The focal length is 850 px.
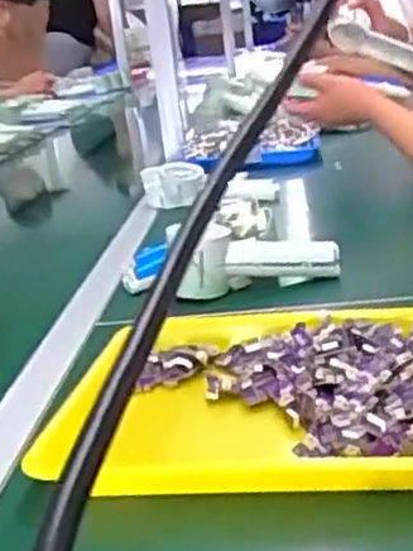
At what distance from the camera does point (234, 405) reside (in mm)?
606

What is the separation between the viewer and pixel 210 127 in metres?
1.72

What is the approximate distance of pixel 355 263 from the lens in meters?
1.18

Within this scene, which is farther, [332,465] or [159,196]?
[159,196]

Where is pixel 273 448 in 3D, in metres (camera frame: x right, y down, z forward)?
(0.045, 0.116, 0.566)

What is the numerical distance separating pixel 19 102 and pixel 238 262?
1.80 meters

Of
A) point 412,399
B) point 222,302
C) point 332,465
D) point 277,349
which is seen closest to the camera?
point 332,465

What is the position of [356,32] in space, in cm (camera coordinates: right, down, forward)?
(21.1, -34.0, 119.4)

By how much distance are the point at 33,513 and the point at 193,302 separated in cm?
35.2

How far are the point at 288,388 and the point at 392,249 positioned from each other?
2.113 ft

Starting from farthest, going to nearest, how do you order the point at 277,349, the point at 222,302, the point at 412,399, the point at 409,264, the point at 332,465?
the point at 409,264 → the point at 222,302 → the point at 277,349 → the point at 412,399 → the point at 332,465

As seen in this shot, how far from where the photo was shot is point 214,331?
724 millimetres

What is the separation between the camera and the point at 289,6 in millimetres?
2482

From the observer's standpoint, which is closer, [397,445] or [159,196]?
[397,445]

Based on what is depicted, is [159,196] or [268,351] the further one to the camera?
[159,196]

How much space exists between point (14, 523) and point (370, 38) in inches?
36.01

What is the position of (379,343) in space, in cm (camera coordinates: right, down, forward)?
(13.3, 5.2, 64.4)

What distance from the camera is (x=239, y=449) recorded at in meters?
0.57

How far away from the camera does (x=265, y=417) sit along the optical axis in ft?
1.92

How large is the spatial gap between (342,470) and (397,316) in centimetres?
22.0

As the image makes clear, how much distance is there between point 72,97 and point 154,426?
240.8 centimetres

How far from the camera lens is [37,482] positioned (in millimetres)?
514

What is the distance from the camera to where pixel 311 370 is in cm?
60.0
